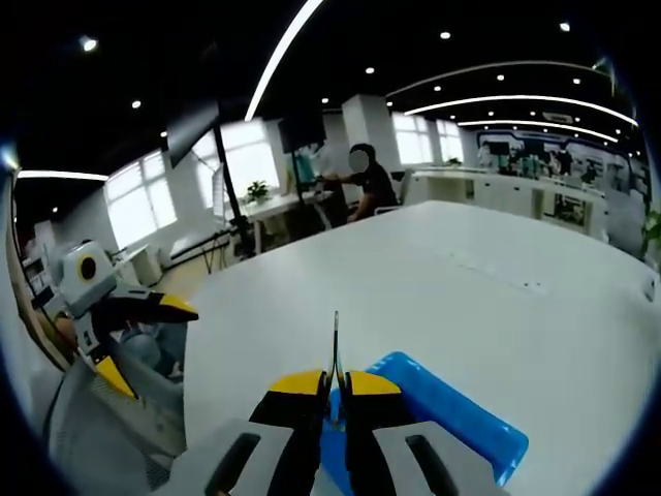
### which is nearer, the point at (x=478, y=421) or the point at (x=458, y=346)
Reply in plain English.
Should be the point at (x=478, y=421).

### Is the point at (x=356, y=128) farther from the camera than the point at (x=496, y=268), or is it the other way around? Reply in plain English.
Probably the point at (x=356, y=128).

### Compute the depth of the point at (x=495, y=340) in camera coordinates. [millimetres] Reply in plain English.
226 mm.

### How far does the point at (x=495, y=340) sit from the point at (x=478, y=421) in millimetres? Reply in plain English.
My estimate is 156 mm.

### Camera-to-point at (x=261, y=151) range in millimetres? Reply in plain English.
Roughly 3707 mm.

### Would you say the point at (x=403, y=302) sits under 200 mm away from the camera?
No

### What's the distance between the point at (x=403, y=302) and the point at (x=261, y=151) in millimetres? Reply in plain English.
It's about 4329 mm.

